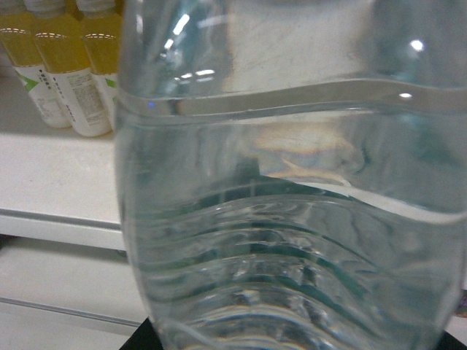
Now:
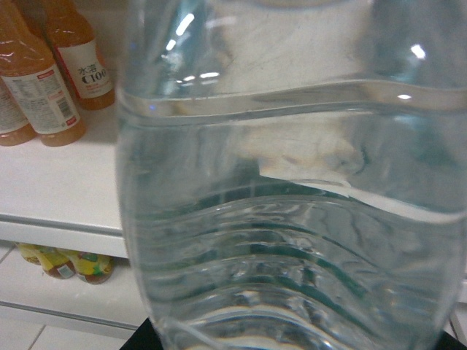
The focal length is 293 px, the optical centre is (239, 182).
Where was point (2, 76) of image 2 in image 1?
out of view
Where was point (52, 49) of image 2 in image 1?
out of view
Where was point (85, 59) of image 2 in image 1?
out of view
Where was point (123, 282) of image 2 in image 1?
[6, 259]
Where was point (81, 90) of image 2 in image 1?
out of view
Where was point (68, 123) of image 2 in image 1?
out of view
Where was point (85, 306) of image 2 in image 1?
out of view
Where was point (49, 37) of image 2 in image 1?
out of view
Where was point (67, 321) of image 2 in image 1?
out of view
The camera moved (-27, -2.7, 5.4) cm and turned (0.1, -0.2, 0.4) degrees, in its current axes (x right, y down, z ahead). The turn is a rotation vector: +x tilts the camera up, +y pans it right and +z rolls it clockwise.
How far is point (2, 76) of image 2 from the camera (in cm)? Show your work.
Match in image 1: out of view, so can't triangulate
Depth ≈ 35.2 cm
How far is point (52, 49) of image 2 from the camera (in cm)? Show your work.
Match in image 1: out of view, so can't triangulate
Depth ≈ 41.8 cm
